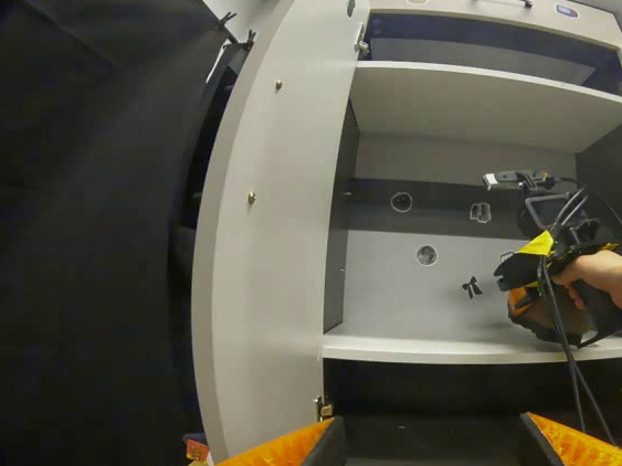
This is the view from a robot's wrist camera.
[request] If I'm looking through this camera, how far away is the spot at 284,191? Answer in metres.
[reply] around 0.289 m
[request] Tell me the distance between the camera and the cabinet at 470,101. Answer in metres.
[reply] around 0.519 m
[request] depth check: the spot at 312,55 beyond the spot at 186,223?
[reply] no
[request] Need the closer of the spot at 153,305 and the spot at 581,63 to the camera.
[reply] the spot at 581,63
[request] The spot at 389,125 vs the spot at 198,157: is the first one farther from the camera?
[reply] no
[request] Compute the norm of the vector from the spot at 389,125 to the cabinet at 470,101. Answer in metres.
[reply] around 0.187 m
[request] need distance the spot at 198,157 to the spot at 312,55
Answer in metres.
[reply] around 0.709 m
